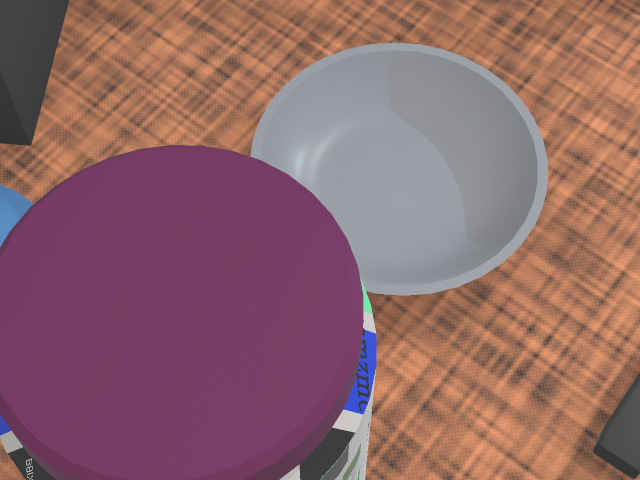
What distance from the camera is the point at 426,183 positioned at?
35.3cm

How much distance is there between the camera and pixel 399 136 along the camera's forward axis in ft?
1.186

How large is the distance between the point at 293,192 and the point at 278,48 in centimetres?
17.2

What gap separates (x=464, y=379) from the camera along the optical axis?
327 millimetres

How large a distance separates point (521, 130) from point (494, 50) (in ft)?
0.149

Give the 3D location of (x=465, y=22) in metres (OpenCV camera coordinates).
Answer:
(0.049, -0.073, 0.388)

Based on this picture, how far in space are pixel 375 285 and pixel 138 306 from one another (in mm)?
122

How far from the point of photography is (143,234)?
0.710ft

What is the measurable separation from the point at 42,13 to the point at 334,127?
9.9cm

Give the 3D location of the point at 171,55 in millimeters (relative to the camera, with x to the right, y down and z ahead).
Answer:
(-49, -61, 382)

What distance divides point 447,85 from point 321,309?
0.169 m

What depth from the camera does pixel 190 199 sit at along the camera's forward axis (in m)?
0.220

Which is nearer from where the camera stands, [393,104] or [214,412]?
[214,412]

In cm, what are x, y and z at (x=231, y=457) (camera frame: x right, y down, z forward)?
(-1.5, 3.7, 19.6)

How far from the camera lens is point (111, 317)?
0.208 metres

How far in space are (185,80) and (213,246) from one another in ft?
0.565

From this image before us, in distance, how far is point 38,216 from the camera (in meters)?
0.218

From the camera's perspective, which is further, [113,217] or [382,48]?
[382,48]

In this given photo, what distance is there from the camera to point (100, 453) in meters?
0.196

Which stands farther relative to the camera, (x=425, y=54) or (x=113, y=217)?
(x=425, y=54)

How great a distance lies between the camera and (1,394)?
201mm
